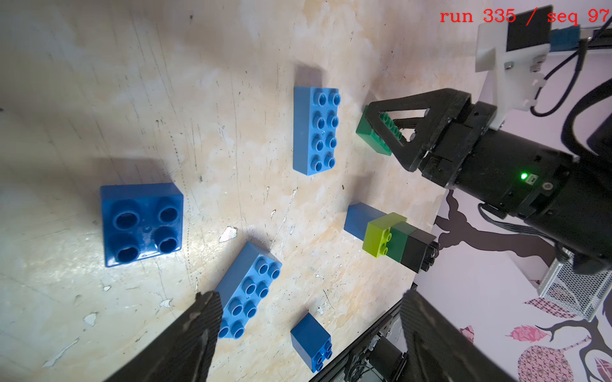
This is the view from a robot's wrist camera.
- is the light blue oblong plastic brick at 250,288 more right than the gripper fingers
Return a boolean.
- false
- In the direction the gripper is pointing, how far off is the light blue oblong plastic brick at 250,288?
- 4.8 cm or so.
